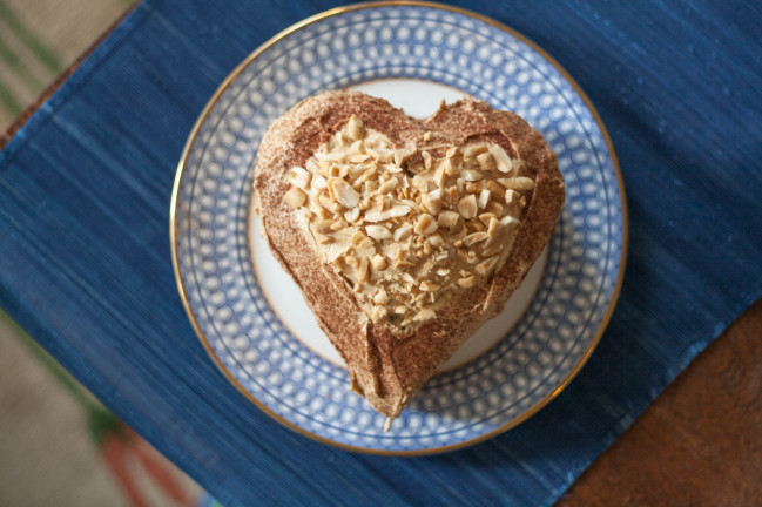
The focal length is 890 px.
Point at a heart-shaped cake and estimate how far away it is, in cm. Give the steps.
Pixel: (404, 225)
Edges: (383, 413), (416, 120)
Size in the image = √((416 - 383)² + (413 - 120)²) = 295 px
True size ≈ 12.3 cm
Depth = focal length × true size / size in the image = 890 × 12.3 / 295 = 37.1 cm
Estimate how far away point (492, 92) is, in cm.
42.9
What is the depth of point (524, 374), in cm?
42.1
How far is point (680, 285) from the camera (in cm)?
43.3
